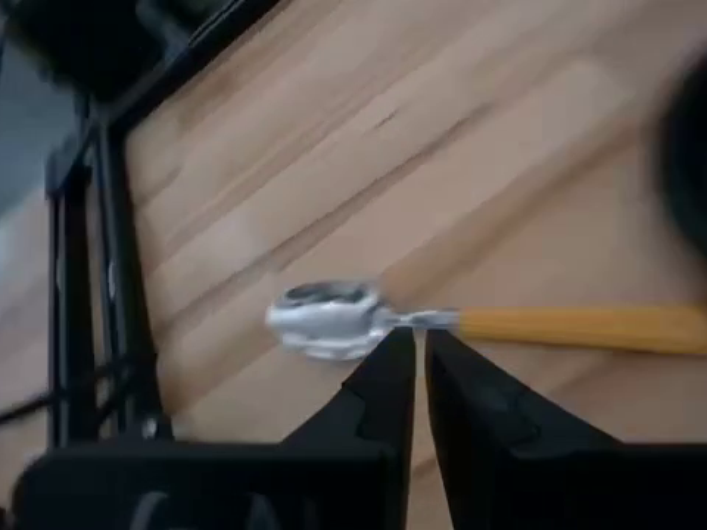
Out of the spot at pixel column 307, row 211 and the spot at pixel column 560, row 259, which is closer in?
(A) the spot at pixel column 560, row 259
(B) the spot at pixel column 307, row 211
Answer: (A)
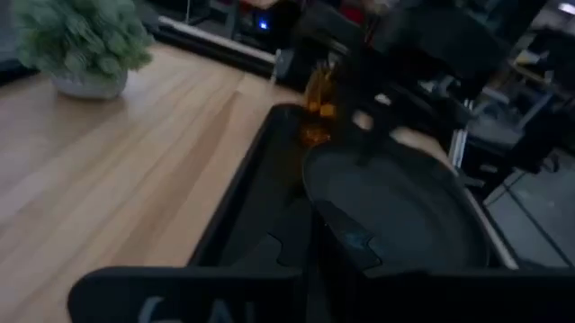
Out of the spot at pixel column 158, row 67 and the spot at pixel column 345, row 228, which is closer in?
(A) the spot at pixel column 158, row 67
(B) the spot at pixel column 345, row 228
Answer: (B)
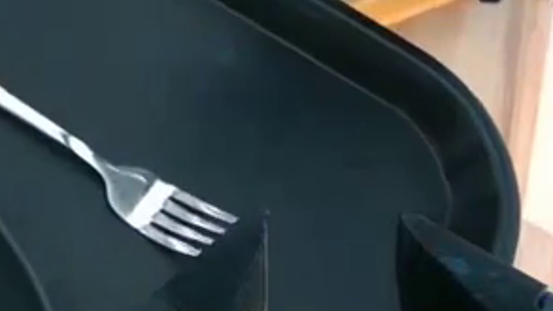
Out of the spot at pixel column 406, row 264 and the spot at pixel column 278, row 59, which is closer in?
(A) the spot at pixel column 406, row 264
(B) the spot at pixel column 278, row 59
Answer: (A)
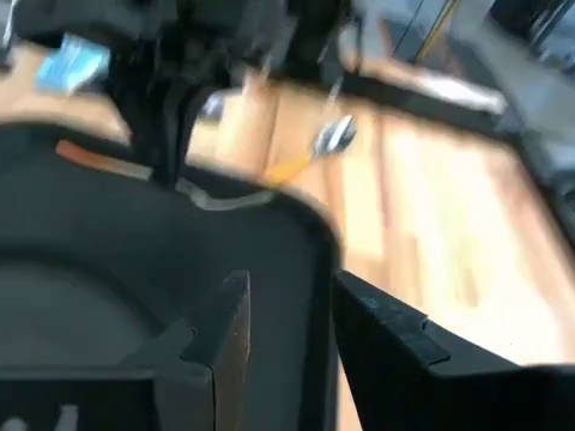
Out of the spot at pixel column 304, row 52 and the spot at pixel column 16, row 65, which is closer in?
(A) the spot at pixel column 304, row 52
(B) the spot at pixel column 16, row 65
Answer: (B)
